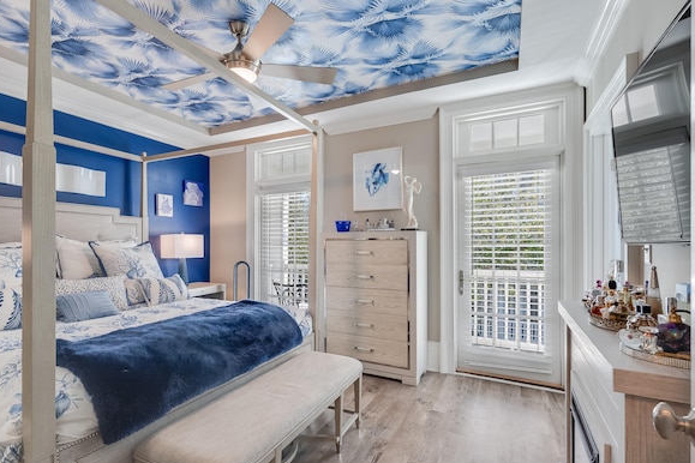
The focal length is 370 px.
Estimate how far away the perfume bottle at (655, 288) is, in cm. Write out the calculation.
Opposite edges: (650, 267), (656, 316)
Actual span ≈ 17.1 cm
Span in the image = √((656 − 650)² + (316 − 267)²) = 49 px
Distance from the camera = focal length × actual span ÷ span in the image = 370 × 17.1 ÷ 49 = 129.1 cm
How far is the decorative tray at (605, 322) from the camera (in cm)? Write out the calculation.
Opposite edges: (589, 321), (625, 325)
Actual span ≈ 12.0 cm
Span in the image = √((625 − 589)² + (325 − 321)²) = 36 px
Distance from the camera = focal length × actual span ÷ span in the image = 370 × 12.0 ÷ 36 = 123.3 cm
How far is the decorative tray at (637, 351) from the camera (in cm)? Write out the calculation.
Opposite edges: (619, 338), (690, 362)
Actual span ≈ 16.9 cm
Span in the image = √((690 − 619)² + (362 − 338)²) = 75 px
Distance from the camera = focal length × actual span ÷ span in the image = 370 × 16.9 ÷ 75 = 83.4 cm
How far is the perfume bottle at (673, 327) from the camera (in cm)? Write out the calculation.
Opposite edges: (673, 307), (673, 353)
Actual span ≈ 10.6 cm
Span in the image = 353 − 307 = 46 px
Distance from the camera = focal length × actual span ÷ span in the image = 370 × 10.6 ÷ 46 = 85.3 cm
